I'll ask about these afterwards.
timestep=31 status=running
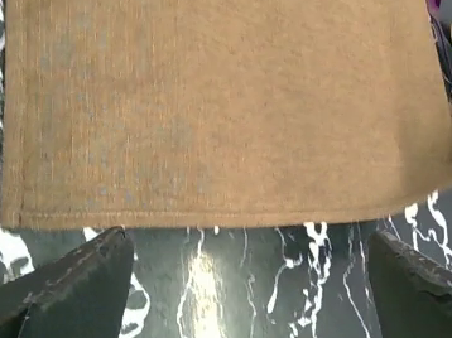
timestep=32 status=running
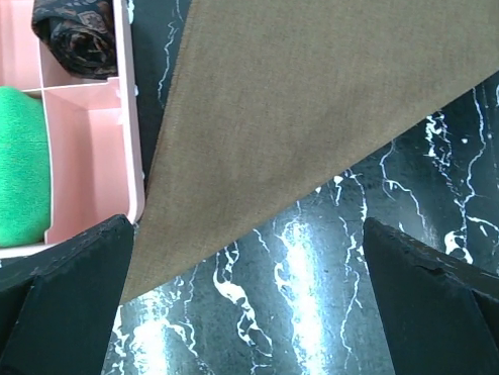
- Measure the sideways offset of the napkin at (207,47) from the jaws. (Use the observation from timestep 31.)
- About 3.6 cm left.
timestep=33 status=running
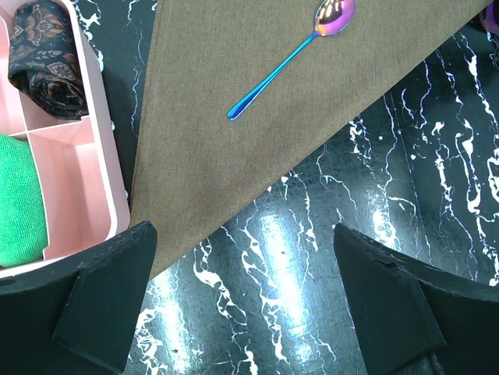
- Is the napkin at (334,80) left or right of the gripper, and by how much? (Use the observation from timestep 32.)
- Just about 7.7 cm right.
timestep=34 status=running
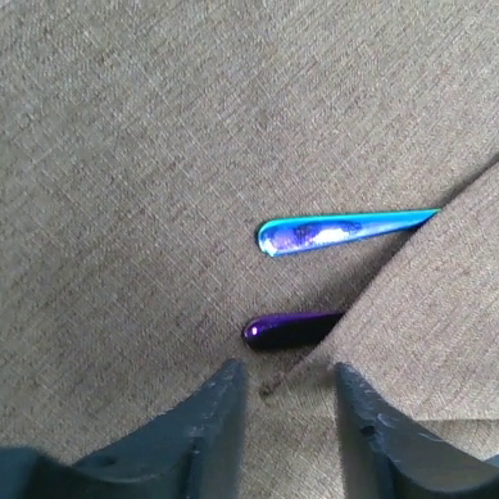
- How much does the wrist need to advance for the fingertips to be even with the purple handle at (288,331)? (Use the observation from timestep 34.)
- The purple handle at (288,331) is 1.8 cm ahead.
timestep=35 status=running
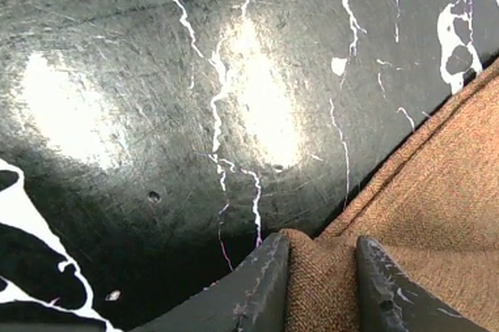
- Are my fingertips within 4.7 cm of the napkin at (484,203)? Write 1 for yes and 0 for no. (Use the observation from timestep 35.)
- 0
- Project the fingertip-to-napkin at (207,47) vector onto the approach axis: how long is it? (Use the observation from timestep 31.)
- 21.0 cm from the fingertips.
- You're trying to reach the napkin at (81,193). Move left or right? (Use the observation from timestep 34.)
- Left, I think.
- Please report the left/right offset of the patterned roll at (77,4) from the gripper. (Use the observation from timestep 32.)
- Approximately 12.4 cm left.
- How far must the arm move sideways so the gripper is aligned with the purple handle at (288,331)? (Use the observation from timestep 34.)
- Maybe 0.2 cm left.
